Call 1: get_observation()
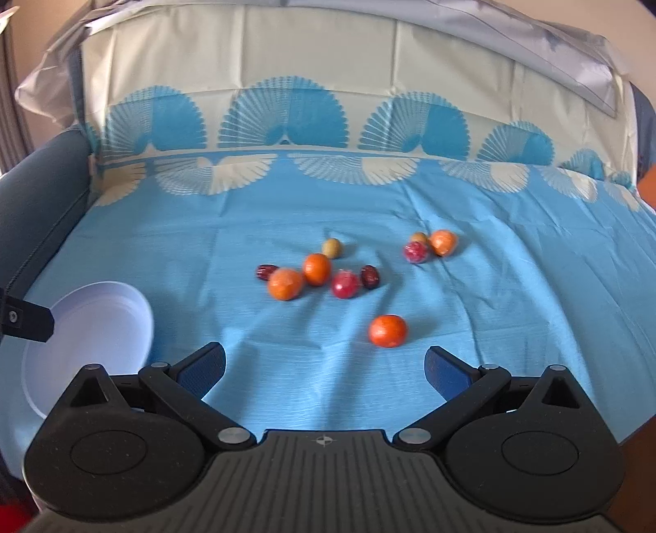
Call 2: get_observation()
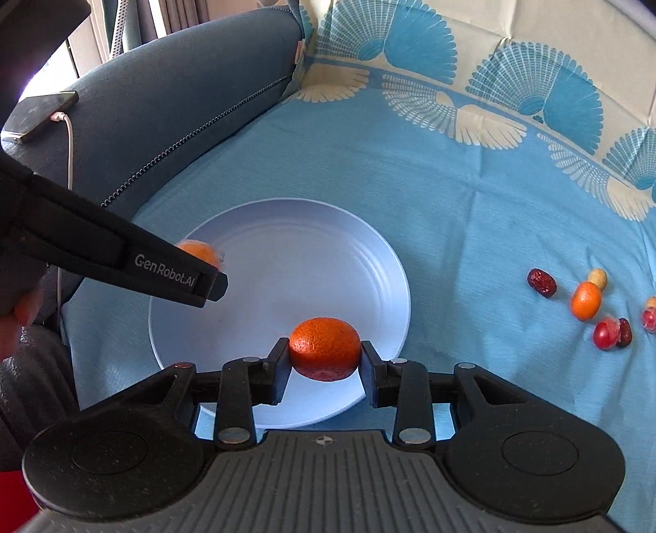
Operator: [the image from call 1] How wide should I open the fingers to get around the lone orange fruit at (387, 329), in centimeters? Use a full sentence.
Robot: The physical width of the lone orange fruit at (387, 329) comes out to 3.8 cm.
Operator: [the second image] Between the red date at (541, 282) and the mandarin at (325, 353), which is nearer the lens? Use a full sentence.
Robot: In the depth comparison of the mandarin at (325, 353) and the red date at (541, 282), the closer one is the mandarin.
